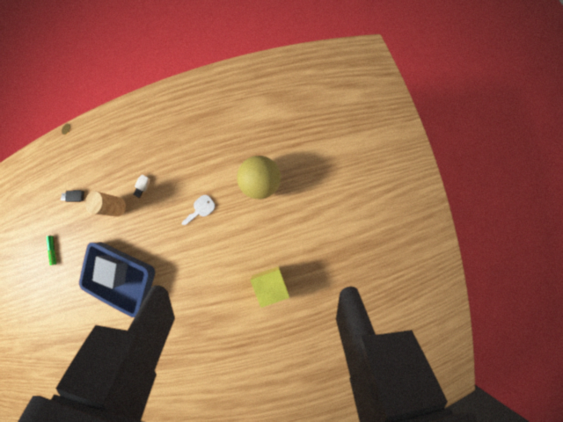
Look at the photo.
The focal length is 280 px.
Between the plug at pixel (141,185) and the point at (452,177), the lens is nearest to the plug at pixel (141,185).
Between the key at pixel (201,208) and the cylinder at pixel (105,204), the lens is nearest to the cylinder.
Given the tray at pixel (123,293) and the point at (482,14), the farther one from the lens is the point at (482,14).
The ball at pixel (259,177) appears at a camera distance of 0.332 m.
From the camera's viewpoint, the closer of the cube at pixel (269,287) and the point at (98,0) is the cube at pixel (269,287).
